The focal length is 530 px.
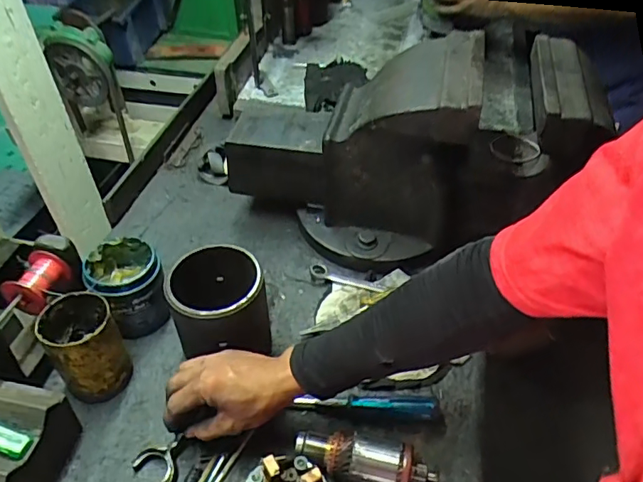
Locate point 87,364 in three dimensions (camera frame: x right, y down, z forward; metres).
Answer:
(-0.256, 0.135, 0.578)

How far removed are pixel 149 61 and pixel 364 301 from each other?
1067 mm

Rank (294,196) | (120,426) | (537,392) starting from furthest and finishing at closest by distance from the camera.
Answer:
(537,392), (294,196), (120,426)

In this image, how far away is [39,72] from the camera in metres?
0.785

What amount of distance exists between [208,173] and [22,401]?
51.5 centimetres

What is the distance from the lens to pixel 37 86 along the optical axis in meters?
0.788

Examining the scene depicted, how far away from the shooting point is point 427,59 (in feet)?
2.404

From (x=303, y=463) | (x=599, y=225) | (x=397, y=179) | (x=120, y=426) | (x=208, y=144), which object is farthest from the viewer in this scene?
(x=208, y=144)

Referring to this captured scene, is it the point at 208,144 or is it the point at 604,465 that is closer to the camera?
the point at 208,144

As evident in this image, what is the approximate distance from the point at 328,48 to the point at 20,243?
83.1cm

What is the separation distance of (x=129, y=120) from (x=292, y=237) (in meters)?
0.565

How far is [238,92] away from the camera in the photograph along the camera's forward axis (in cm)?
111.5

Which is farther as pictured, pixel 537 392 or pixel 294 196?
pixel 537 392

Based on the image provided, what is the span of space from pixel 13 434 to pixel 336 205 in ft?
1.547

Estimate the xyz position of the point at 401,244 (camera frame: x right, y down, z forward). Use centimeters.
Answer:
(11.7, 0.6, 77.1)

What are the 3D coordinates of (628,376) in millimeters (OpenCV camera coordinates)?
(205, 91, 353)

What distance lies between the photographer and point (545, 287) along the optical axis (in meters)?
0.378

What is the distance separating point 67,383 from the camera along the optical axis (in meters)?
0.624

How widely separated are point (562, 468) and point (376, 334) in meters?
1.250

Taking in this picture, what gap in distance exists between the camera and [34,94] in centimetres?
78.9

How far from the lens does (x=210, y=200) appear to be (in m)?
0.927

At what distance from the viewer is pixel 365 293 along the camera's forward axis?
72.9 centimetres

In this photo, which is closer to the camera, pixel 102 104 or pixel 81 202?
pixel 81 202
